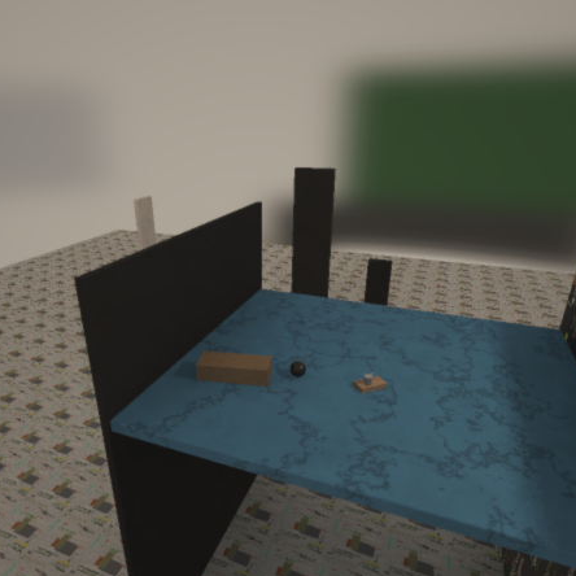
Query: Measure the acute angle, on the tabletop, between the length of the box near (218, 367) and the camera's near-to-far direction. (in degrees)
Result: 85 degrees.
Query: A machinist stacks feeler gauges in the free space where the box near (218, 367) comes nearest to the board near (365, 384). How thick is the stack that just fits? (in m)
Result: 0.213 m.
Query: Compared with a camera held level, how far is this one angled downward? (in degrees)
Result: 20 degrees.
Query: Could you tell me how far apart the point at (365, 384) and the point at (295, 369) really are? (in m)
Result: 0.178 m.
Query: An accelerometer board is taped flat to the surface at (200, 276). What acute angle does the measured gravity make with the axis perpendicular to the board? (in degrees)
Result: 90 degrees.
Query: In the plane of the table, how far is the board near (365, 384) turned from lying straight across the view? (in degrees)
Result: 24 degrees.
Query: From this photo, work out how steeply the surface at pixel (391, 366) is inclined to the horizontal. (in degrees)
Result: 0 degrees.
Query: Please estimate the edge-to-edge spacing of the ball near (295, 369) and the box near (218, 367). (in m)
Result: 0.050 m.
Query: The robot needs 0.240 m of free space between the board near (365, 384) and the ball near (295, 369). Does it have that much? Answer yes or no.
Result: No.
